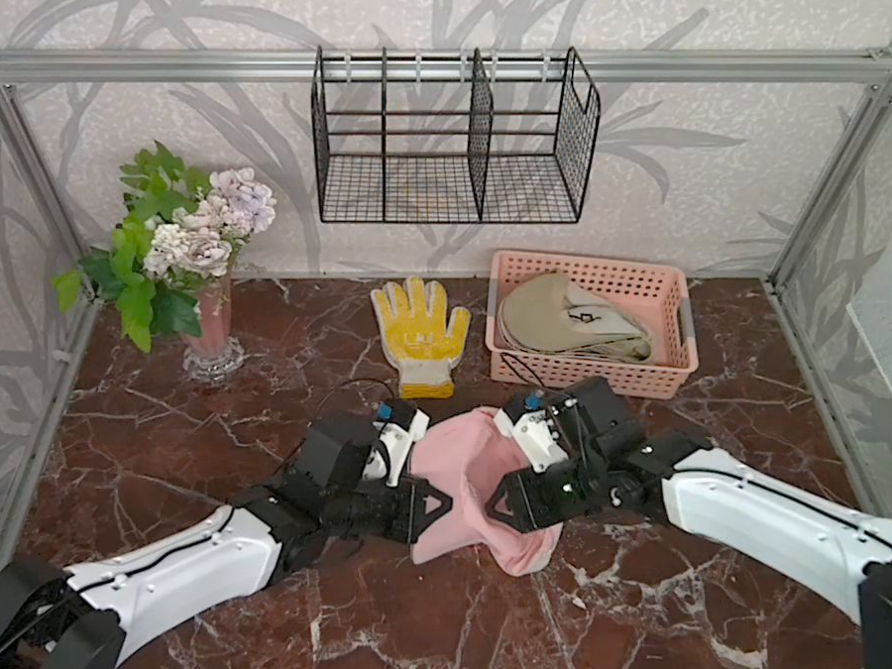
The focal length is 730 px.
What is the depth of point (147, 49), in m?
0.961
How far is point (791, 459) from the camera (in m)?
1.014
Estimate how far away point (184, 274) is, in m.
0.876
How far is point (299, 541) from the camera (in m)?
0.640
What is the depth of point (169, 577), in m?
0.517
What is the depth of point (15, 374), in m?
1.070
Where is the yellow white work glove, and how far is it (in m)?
(418, 339), 1.139 m
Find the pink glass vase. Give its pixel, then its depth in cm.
(214, 357), 108.6 cm
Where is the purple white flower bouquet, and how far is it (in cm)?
(182, 230), 85.2 cm
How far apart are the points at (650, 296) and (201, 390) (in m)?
0.719
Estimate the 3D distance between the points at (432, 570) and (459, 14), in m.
0.707
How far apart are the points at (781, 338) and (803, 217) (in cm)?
19.9
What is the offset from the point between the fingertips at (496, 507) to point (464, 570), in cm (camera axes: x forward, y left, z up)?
4.2, 3.4, -8.7
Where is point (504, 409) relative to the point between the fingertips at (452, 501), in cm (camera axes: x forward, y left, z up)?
-0.9, -5.9, 10.7
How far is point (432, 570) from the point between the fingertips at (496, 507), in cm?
12.3
